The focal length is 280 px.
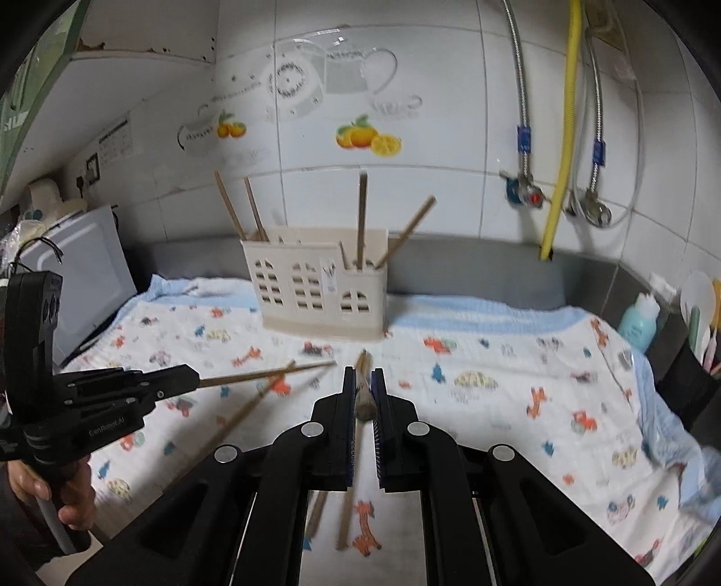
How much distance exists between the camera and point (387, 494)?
204 mm

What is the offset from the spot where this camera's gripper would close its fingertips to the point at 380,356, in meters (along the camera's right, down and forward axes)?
(0.025, 0.028, 0.229)

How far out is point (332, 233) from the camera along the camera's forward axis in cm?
37.3

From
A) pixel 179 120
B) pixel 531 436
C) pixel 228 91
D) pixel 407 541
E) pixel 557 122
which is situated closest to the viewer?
pixel 407 541

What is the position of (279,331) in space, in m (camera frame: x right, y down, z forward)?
(-0.123, 0.037, 0.410)

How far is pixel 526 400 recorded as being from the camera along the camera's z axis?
0.27 meters

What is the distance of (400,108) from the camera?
33.3 centimetres

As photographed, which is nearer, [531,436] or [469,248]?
[531,436]

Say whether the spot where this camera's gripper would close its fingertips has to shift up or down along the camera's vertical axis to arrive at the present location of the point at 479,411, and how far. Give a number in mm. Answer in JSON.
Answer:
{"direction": "down", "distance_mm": 79}

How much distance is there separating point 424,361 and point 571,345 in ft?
0.82

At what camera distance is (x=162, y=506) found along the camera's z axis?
0.129ft

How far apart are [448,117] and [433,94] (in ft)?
0.14

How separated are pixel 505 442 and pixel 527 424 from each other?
0.04 metres

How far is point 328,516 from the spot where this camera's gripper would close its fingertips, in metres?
0.16

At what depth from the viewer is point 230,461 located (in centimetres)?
6.0

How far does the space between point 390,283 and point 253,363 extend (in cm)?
25.5

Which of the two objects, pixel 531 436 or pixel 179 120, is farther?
pixel 179 120

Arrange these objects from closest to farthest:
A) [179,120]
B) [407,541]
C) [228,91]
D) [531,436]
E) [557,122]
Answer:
[407,541], [531,436], [557,122], [228,91], [179,120]

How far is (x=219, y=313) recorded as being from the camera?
17.97 inches

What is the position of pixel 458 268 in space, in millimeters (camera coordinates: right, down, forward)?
(161, -62, 429)

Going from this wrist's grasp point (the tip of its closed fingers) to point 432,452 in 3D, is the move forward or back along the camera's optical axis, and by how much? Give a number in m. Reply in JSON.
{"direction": "back", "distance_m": 0.063}

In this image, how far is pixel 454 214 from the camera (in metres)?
0.41

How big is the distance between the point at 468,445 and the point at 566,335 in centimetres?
27.2

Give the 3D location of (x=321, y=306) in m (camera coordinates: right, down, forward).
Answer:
(-0.051, -0.001, 0.367)

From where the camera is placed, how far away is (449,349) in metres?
0.36

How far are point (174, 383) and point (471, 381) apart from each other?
1.017 feet
